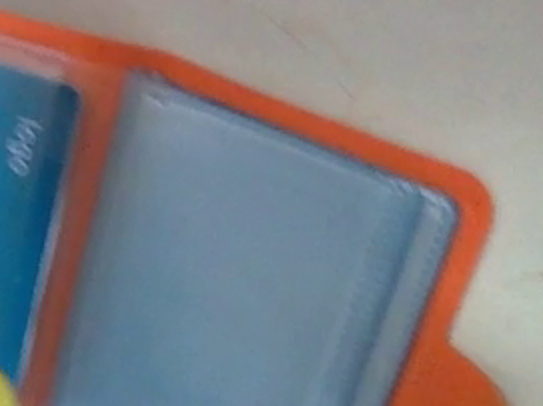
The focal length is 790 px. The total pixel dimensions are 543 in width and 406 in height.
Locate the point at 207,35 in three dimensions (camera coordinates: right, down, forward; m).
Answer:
(-0.013, -0.033, 0.155)

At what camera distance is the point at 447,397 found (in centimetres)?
14.0

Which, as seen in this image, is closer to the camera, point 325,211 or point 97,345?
point 325,211

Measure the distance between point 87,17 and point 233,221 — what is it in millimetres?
57

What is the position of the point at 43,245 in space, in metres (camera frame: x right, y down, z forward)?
(-0.048, 0.009, 0.162)

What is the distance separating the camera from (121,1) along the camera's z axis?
0.539 ft

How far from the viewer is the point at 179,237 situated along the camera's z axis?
156 mm

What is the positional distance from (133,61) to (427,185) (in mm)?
66

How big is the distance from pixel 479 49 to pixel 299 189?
0.040 meters

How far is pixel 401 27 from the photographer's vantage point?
137 mm

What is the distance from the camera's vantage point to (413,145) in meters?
0.139

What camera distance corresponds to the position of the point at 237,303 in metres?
0.155

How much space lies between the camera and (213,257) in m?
0.155

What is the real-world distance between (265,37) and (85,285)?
0.064 m

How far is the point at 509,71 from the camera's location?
0.130 meters

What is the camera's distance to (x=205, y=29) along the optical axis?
0.155 m

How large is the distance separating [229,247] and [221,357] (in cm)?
2.3

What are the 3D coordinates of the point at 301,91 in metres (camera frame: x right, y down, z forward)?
(0.005, -0.021, 0.148)
